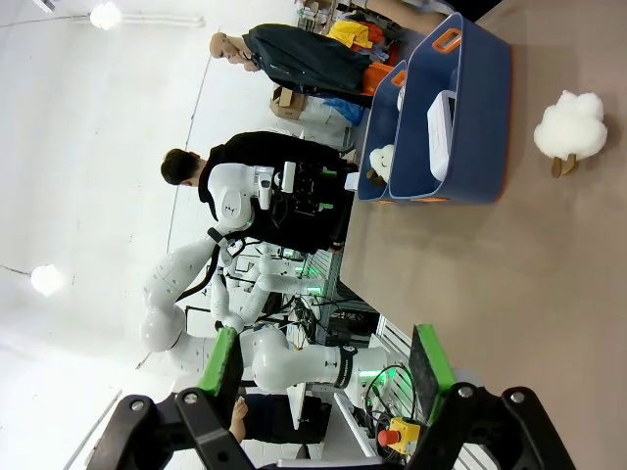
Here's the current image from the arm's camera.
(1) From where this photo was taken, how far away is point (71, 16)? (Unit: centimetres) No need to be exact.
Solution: 381 cm
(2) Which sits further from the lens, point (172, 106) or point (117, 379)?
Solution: Point (172, 106)
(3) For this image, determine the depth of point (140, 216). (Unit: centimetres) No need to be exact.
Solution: 457 cm
